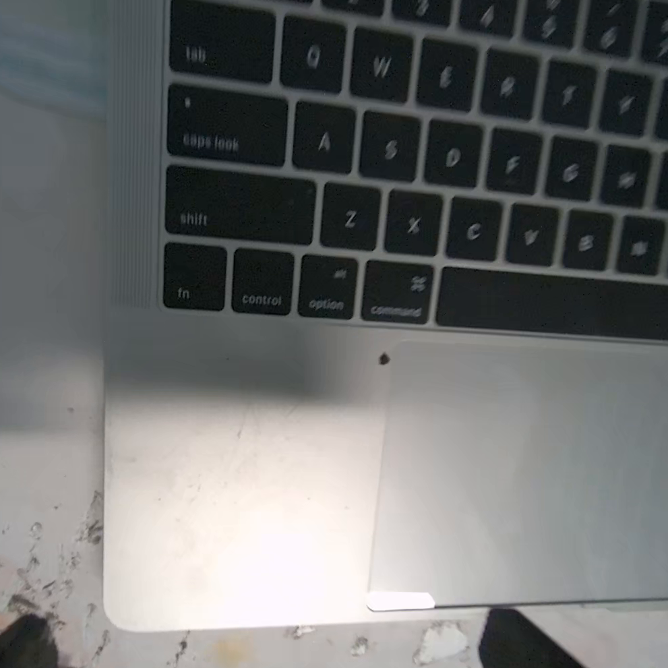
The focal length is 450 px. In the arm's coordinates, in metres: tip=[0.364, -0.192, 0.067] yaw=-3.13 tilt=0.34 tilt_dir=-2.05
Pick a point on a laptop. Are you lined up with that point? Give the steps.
Laptop: pixel (237, 489)
Spot straight below the gripper: (243, 502)
Error right in the picture: about -0.002 m
Error up in the picture: about 0.004 m
Picture right, in the arm's axes = (cos(yaw), sin(yaw)) = (cos(-3.13), sin(-3.13)) = (-1.000, -0.012)
Picture up, in the arm's axes = (-sin(yaw), cos(yaw)) = (0.012, -1.000)
Move = error right * picture right + error up * picture up = -0.002 * (-1.000, -0.012) + 0.004 * (0.012, -1.000) = (0.002, -0.004) m
New position = tip + move = (0.364, -0.192) + (0.002, -0.004) = (0.366, -0.196) m
Length of the move = sqrt(0.002^2 + (-0.004)^2) = 0.004 m
Lined up (within 0.02 m)? 0.004 < 0.02, so yes
